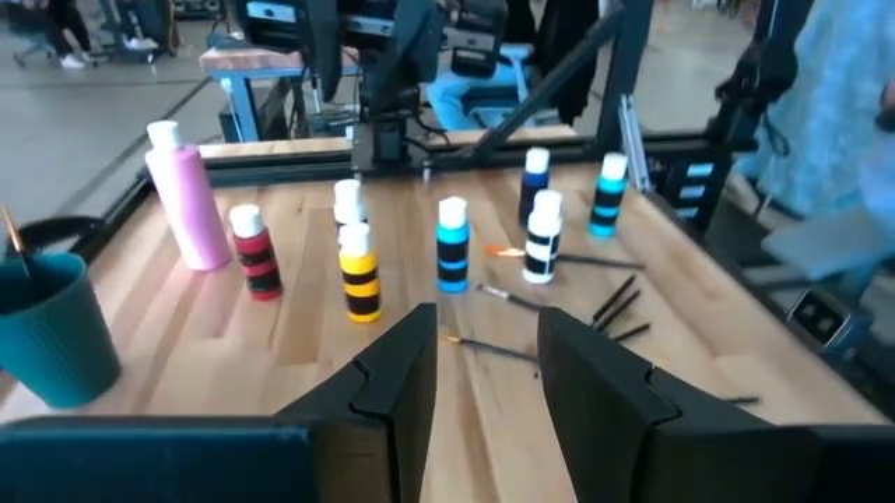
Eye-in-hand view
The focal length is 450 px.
Is it the paintbrush seen at (495, 250) or the brush seen at (513, 299) that's closer to the gripper fingers?
[A] the paintbrush [B] the brush
[B]
